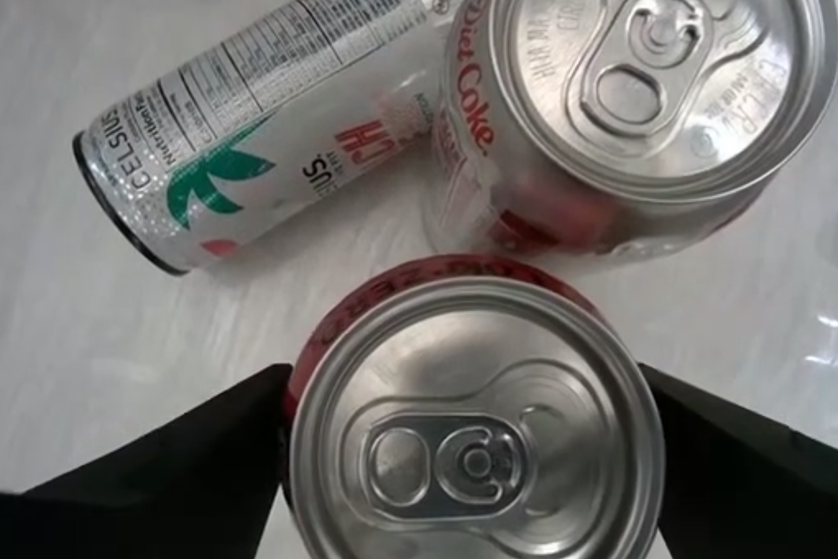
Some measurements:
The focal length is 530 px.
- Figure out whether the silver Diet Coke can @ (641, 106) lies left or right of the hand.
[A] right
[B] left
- [A] right
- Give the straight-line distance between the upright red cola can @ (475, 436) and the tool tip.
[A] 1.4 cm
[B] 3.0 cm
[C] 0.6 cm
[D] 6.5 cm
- [B] 3.0 cm
